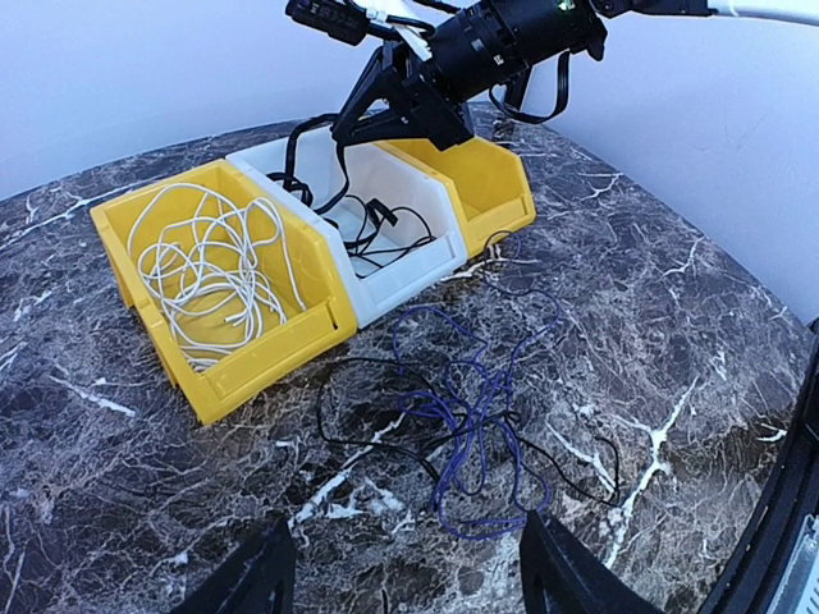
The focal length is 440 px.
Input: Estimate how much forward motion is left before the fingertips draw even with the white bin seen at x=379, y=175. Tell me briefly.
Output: 32.8 cm in the pointing direction.
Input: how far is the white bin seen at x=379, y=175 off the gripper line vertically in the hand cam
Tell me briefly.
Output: It's 4.2 cm up.
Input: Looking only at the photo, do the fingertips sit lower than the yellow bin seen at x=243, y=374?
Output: Yes.
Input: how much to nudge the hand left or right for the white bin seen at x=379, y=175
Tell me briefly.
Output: It's 2.2 cm left.
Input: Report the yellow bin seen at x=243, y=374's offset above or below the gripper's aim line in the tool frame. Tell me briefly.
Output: Move 4.5 cm down.
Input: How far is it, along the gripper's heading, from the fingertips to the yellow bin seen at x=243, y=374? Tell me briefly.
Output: It's 14.2 cm.
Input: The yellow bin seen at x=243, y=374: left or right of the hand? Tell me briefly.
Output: I'm going with left.
